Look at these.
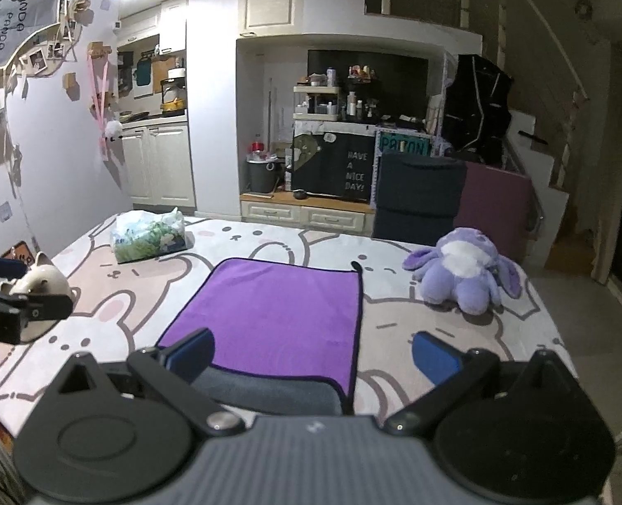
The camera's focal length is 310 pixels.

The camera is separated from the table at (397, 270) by 62 centimetres.
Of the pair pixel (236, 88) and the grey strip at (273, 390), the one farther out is pixel (236, 88).
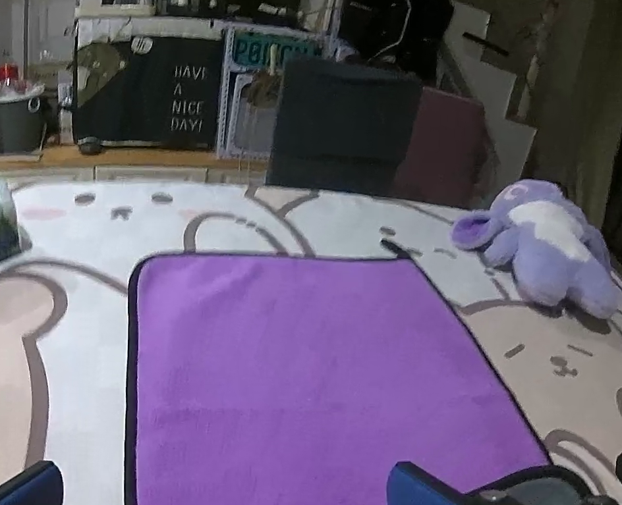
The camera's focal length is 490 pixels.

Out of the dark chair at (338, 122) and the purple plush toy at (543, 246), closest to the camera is the purple plush toy.
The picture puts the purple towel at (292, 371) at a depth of 34 centimetres.
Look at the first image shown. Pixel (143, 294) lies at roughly 52 centimetres from the camera.
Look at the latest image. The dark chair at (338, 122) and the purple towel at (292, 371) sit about 99 centimetres from each other.
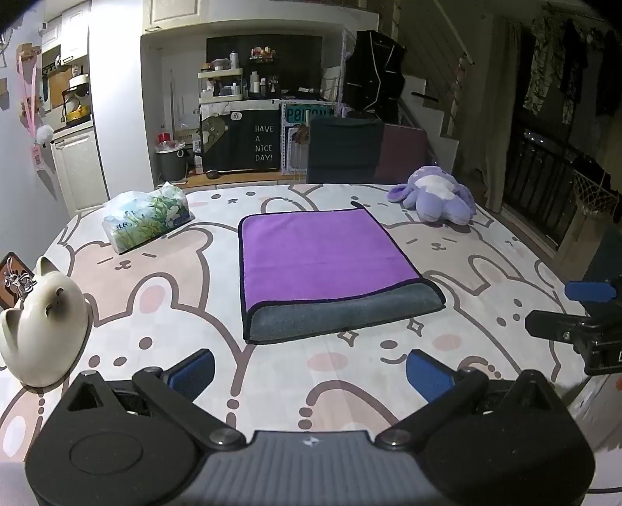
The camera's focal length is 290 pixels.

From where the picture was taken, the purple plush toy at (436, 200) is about 61 centimetres away.
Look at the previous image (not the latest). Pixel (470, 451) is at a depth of 31 centimetres.
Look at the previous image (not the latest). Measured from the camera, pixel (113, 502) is 22 centimetres away.
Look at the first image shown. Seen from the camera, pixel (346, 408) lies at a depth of 33 centimetres.
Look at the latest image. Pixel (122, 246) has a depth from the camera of 47 centimetres.
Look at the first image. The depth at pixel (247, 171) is 240 centimetres.
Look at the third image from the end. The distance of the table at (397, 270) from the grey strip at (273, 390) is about 38 centimetres.
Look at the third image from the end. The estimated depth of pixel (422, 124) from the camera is 211 centimetres.
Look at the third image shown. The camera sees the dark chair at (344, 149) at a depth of 128 centimetres.
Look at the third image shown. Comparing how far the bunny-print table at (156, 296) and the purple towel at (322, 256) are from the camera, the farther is the purple towel.
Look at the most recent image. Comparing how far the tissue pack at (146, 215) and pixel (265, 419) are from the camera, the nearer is pixel (265, 419).
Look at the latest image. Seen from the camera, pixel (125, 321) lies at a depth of 36 centimetres.
